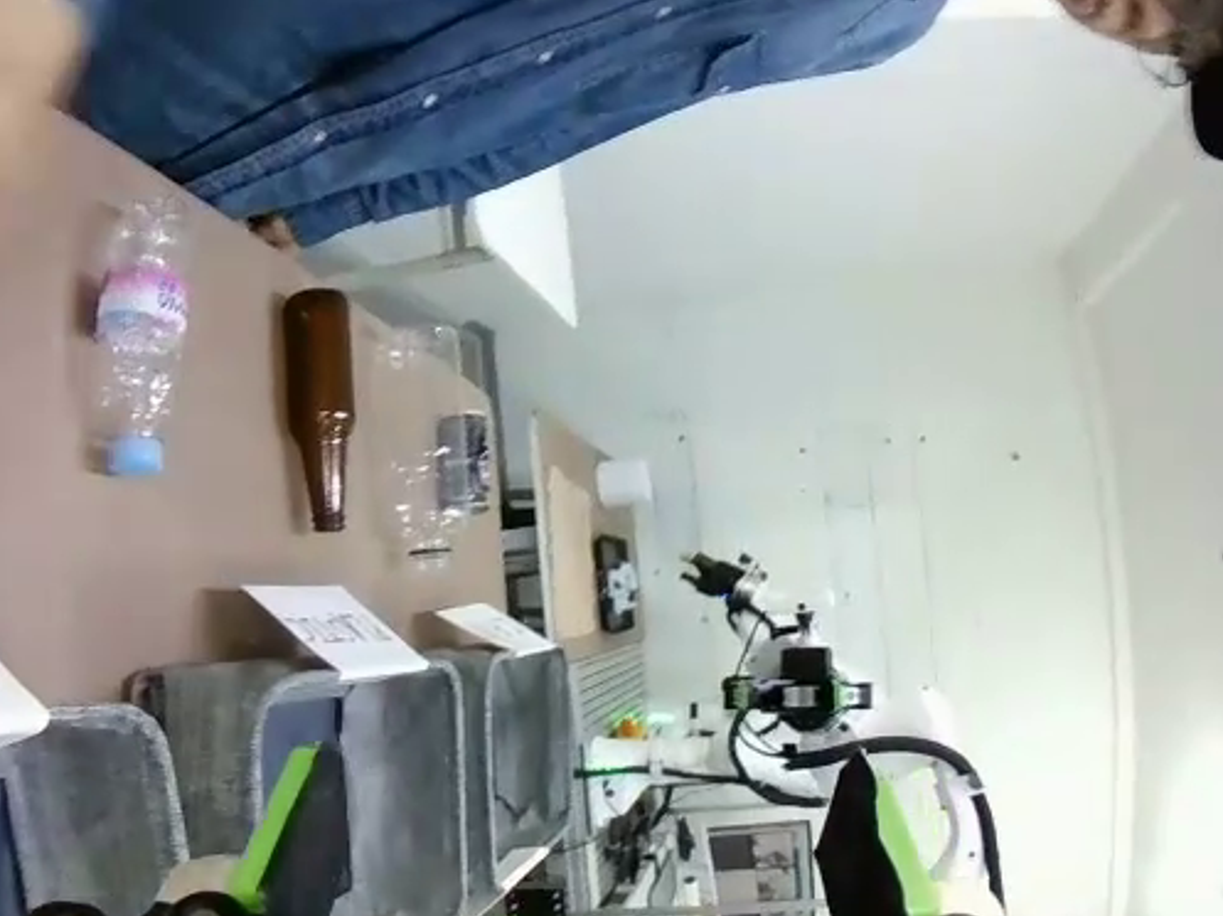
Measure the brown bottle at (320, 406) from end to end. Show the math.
True span ≈ 19.6 cm
Opposite edges: (315, 289), (327, 530)
Apparent span = √((327 - 315)² + (530 - 289)²) = 241 px
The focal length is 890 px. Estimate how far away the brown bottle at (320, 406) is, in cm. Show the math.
Distance from the camera = focal length · true span / apparent span = 890 · 19.6 / 241 = 72.4 cm
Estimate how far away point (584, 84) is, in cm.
57.0
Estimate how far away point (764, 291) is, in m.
3.566
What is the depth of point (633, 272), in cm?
352.0
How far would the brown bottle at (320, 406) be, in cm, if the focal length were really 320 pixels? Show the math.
Distance from the camera = focal length · true span / apparent span = 320 · 19.6 / 241 = 26.0 cm
